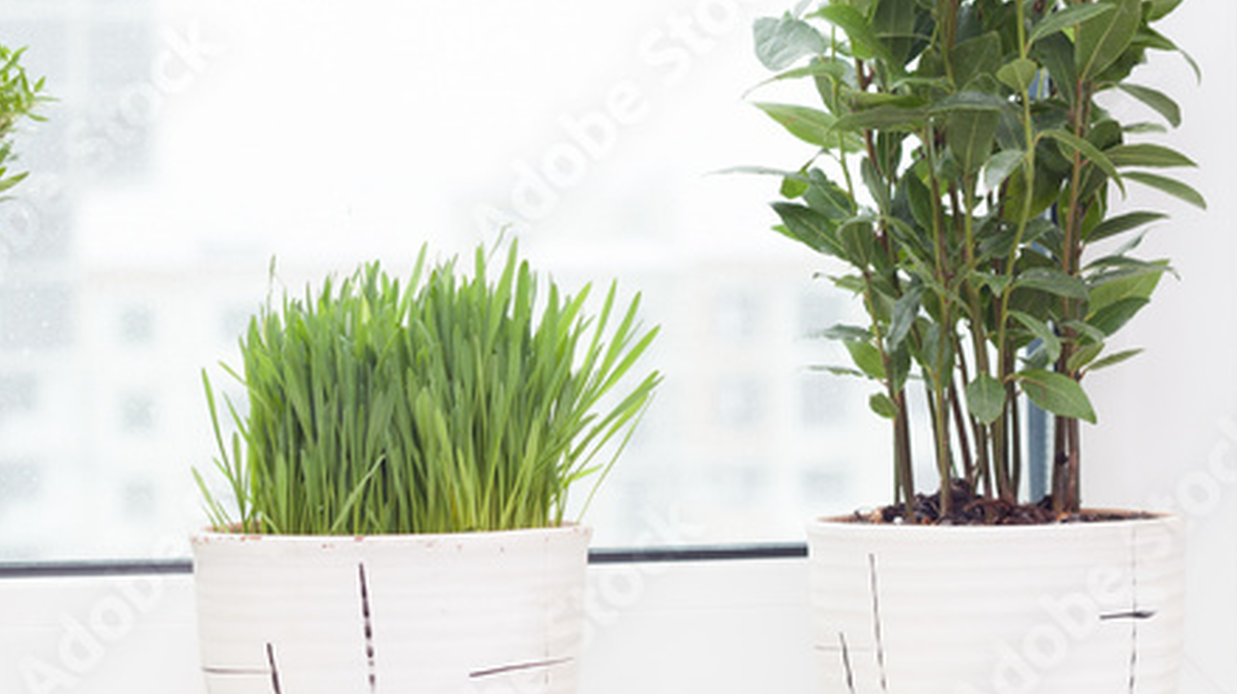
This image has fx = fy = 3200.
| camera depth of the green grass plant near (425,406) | 42.9 in |
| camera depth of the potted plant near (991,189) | 44.8 in |
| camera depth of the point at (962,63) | 45.1 in |
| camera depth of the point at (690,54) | 50.1 in |
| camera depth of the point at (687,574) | 48.7 in |
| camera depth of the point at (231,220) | 49.1 in |
